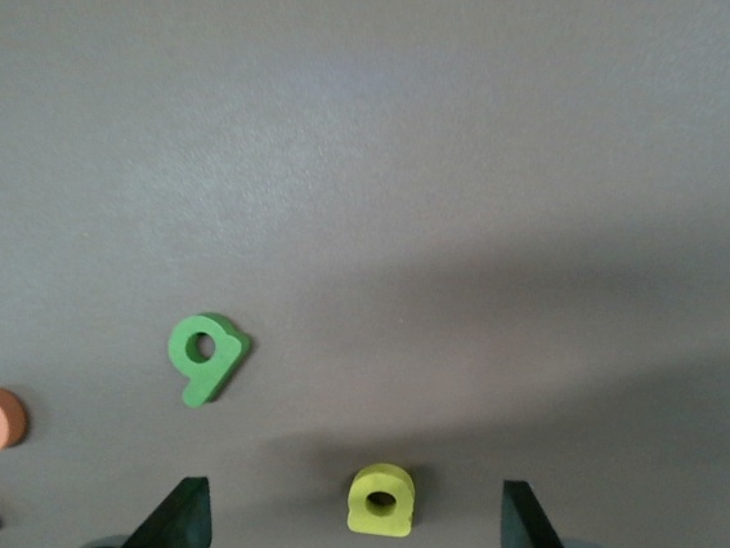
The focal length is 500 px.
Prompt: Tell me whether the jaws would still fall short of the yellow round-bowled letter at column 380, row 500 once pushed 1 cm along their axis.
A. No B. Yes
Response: B

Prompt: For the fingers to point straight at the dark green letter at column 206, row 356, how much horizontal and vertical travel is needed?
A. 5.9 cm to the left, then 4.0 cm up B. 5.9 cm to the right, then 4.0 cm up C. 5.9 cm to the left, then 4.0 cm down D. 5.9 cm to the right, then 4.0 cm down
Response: A

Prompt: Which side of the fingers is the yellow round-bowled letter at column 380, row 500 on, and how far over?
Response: 0.6 cm to the right

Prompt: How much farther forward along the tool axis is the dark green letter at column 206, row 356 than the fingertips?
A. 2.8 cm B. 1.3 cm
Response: A

